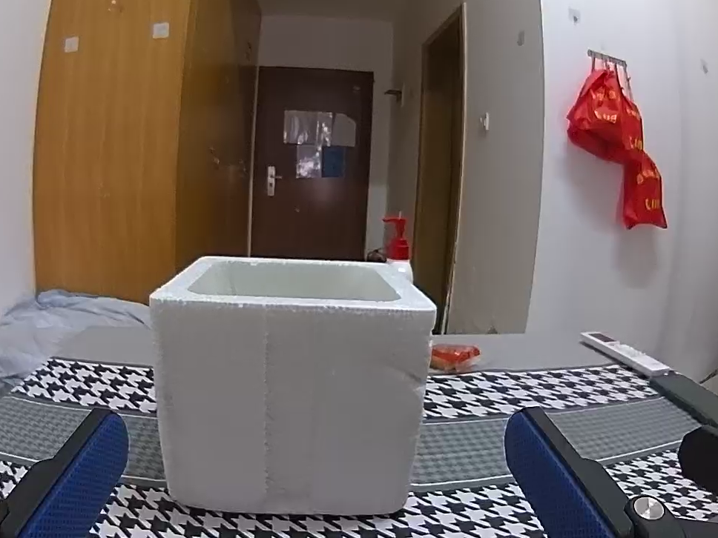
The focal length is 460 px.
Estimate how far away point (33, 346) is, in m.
1.157
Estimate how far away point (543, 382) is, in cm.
54.3
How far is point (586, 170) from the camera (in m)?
1.428
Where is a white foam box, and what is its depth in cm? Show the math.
Position in the image: (293, 368)
Opposite edges: (155, 381), (424, 392)
Apparent span = sqrt((424 - 155)**2 + (392 - 381)**2) = 269 px
Physical span ~ 17.2 cm
Distance from the camera = focal length * physical span / apparent span = 460 * 17.2 / 269 = 29.4 cm
